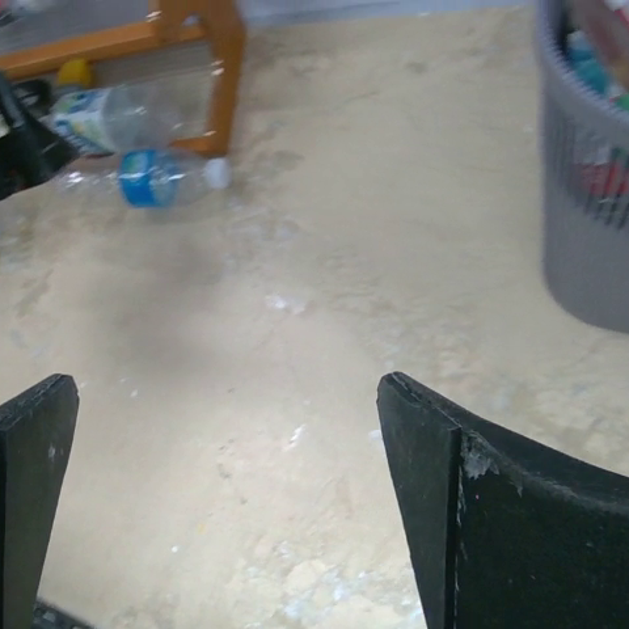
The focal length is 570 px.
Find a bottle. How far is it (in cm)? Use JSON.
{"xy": [157, 177], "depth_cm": 62.0}
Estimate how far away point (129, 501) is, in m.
0.578
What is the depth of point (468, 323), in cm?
49.5
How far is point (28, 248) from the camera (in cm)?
74.5
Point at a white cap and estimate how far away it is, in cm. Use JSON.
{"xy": [219, 176], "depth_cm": 60.6}
